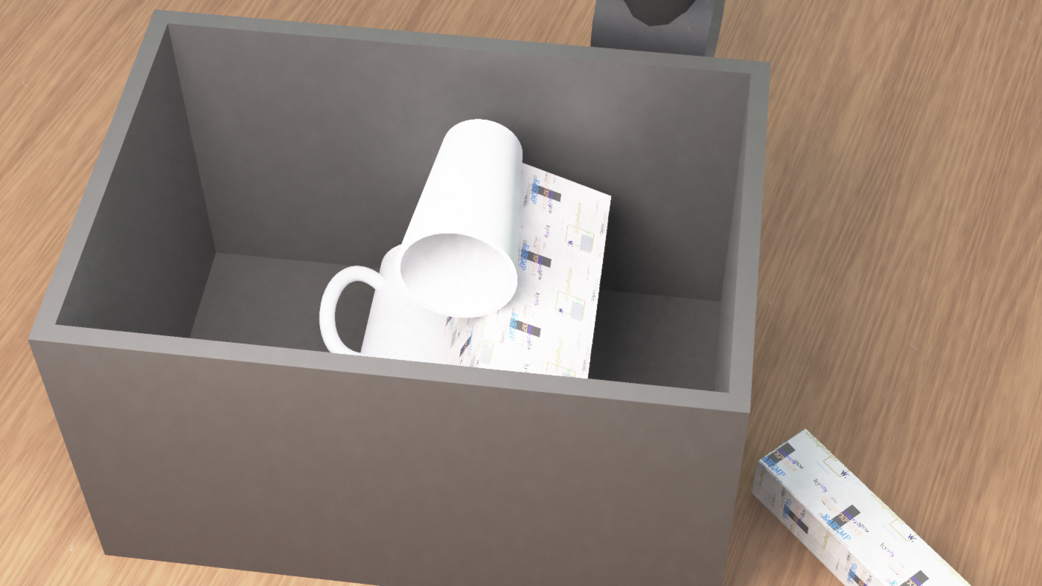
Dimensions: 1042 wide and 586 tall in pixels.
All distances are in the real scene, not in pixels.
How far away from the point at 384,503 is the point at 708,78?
0.319 meters

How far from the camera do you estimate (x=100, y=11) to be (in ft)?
4.688

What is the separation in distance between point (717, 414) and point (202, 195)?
455 mm

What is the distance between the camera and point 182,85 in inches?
44.76

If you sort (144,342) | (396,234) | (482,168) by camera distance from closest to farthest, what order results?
(144,342)
(482,168)
(396,234)

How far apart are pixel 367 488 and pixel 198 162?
0.974 ft

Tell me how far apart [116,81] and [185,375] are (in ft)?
1.627

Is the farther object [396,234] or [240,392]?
[396,234]

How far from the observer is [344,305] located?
123.3cm

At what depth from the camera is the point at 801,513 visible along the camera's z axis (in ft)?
3.596

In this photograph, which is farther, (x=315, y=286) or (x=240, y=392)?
(x=315, y=286)

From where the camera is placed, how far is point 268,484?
40.26 inches

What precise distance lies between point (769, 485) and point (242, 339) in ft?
1.216

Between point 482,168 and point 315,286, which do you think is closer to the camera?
point 482,168

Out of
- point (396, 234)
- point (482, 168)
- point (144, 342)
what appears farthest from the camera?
point (396, 234)

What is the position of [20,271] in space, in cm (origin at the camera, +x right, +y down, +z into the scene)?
(-35.3, -1.5, 125.8)

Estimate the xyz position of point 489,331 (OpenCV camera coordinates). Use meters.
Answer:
(-0.018, 0.022, 1.038)

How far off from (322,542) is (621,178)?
0.301 m

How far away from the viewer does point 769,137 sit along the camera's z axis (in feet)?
4.387

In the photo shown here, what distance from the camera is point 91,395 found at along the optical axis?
38.40 inches

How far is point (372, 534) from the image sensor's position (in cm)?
105.1

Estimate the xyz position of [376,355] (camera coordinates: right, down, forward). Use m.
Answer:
(-0.091, 0.039, 1.128)

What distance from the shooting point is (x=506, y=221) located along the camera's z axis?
40.42 inches
